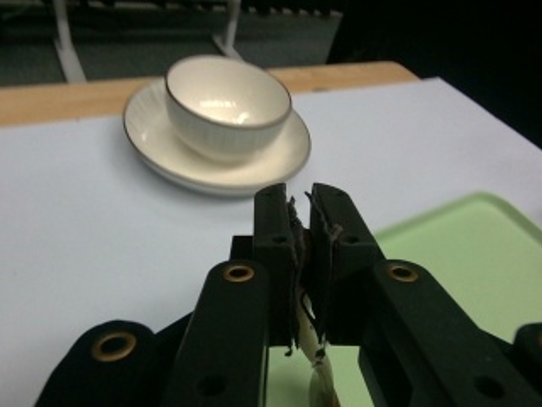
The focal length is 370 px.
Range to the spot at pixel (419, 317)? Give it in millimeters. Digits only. 61
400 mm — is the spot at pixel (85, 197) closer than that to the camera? yep
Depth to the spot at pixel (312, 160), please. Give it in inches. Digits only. 15.8
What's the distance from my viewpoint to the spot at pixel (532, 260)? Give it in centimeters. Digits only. 38.0
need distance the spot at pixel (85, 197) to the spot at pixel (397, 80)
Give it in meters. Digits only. 0.561
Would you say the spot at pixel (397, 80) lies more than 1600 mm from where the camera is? nope
